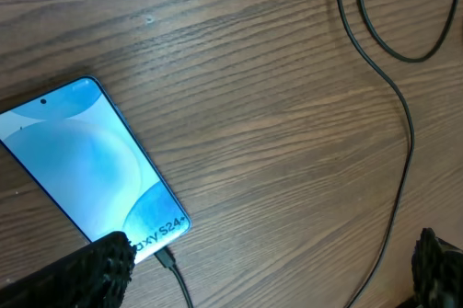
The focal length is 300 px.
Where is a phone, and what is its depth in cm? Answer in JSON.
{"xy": [64, 133], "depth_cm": 21.9}
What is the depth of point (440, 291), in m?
0.083
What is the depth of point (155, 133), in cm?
25.6
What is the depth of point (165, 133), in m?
0.260
